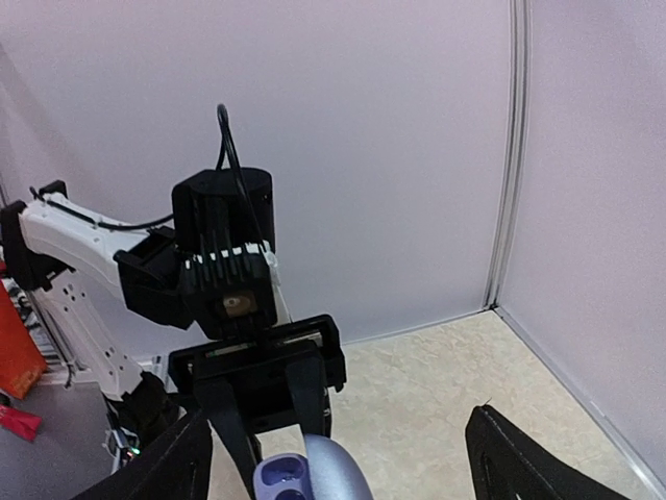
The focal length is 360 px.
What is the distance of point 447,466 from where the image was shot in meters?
0.457

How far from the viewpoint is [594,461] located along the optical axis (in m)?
0.397

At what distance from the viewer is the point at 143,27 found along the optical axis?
425mm

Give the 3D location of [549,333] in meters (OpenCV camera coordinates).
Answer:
(0.458, 0.178, 0.642)

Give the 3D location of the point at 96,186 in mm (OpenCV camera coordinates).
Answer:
(-412, -109, 519)

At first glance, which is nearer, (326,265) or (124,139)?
(124,139)

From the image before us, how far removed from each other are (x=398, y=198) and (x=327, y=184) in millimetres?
141

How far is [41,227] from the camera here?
28.5 cm

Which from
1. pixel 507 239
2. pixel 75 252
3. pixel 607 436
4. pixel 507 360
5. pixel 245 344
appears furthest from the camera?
pixel 507 239

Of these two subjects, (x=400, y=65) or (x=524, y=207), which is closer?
(x=400, y=65)

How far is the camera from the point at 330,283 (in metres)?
0.706

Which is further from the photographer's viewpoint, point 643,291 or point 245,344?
point 643,291

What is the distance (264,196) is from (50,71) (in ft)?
1.735

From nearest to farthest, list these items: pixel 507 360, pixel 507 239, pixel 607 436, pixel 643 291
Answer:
pixel 643 291, pixel 607 436, pixel 507 360, pixel 507 239

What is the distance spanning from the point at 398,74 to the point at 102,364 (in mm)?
646

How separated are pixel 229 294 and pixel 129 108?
0.512m

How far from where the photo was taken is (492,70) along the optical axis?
584 millimetres

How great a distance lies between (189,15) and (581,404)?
3.137 ft

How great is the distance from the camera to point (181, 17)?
0.434 metres

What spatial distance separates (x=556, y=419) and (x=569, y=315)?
0.205 metres

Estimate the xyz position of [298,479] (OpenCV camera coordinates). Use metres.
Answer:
(-0.014, 0.094, 0.124)

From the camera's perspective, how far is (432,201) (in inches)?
26.74

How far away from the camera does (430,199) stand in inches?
26.69
